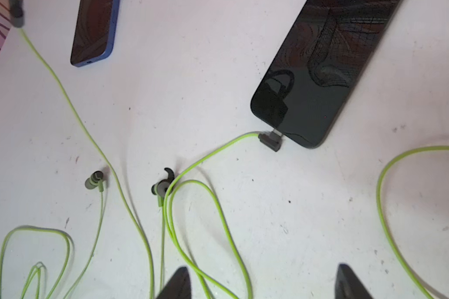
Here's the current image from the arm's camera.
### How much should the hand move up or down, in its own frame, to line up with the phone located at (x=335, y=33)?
1.5 inches up

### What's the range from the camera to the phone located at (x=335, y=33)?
~9.3 inches

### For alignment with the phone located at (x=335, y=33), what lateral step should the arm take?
2.2 inches to the right

